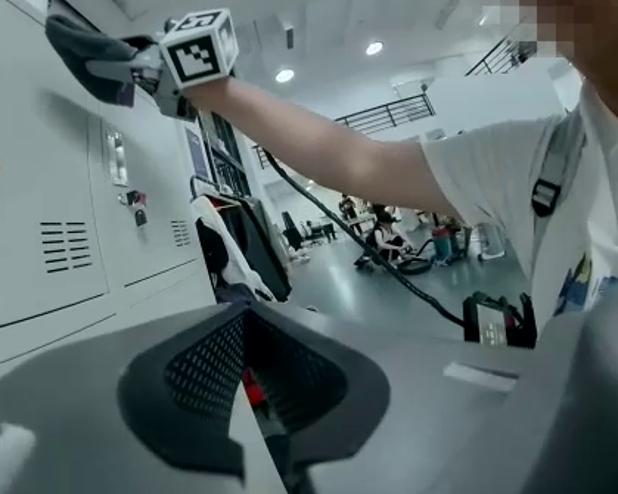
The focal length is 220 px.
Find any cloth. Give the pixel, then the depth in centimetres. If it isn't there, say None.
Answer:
column 89, row 59, 11.5 centimetres
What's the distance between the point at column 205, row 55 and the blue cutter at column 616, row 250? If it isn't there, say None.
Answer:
None
